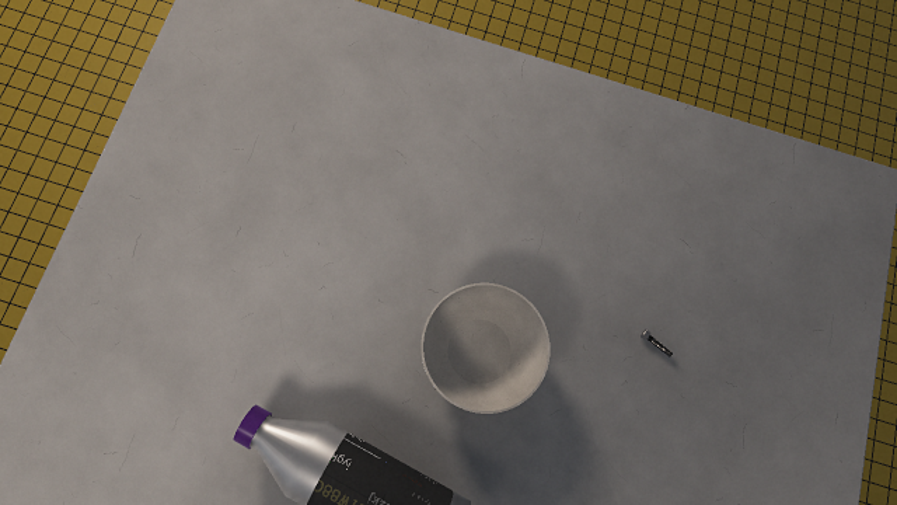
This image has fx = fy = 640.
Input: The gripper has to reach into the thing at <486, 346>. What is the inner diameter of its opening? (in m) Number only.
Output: 0.10
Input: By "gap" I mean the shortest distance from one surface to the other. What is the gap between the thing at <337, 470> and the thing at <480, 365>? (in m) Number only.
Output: 0.06
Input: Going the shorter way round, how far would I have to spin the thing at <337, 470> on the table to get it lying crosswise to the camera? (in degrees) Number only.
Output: 28
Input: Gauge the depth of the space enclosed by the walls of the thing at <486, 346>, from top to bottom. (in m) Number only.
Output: 0.04
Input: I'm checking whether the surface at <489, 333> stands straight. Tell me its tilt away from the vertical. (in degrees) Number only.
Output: 90
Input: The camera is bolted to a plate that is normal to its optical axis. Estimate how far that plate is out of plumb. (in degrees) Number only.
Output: 76
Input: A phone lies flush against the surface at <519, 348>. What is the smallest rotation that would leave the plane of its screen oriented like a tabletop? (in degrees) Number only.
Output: 41
